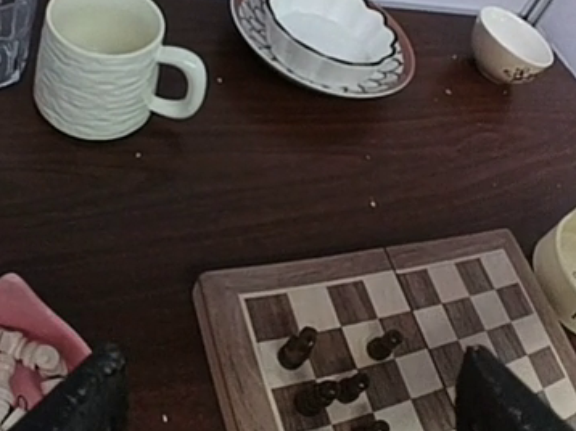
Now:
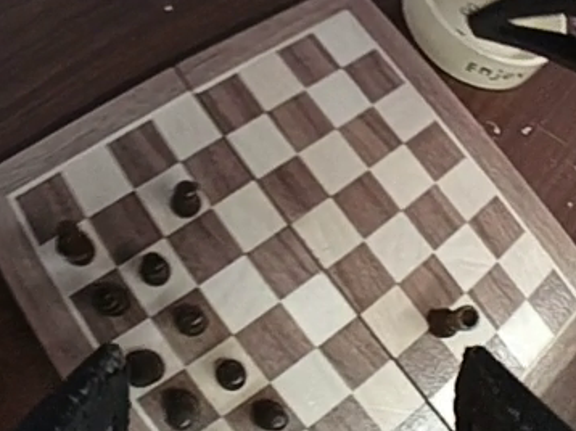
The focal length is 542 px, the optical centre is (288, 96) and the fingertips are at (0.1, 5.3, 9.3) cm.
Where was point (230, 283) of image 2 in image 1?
[396, 417]
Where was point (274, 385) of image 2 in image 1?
out of view
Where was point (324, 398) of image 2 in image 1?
out of view
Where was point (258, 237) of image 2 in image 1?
[422, 390]
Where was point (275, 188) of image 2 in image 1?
[440, 359]
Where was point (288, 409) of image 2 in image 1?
out of view
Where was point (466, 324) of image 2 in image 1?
out of view
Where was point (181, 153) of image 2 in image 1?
[379, 312]
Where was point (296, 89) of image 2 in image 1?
[464, 294]
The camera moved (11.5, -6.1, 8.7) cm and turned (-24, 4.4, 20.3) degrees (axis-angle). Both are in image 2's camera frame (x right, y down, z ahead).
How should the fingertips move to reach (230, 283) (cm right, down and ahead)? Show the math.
Match in image 1: (396, 417)
Lens distortion: too large to triangulate
Depth ~ 26.4 cm
Right of the camera ~ -2.9 cm
Down from the camera ~ 9.5 cm
Offset = (right, down, depth) - fingertips = (-2.9, 9.5, 26.4) - (0.1, 5.3, 9.3) = (-3.0, 4.2, 17.1) cm
Is that point where the fingertips would close? no
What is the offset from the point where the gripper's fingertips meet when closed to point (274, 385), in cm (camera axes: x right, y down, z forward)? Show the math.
Match in image 1: out of view, so can't triangulate
Depth ~ 24.3 cm
Right of the camera ~ -0.7 cm
Down from the camera ~ 14.3 cm
Offset = (right, down, depth) - fingertips = (-0.7, 14.3, 24.3) - (0.1, 5.3, 9.3) = (-0.8, 9.0, 15.0) cm
Is that point where the fingertips would close? no
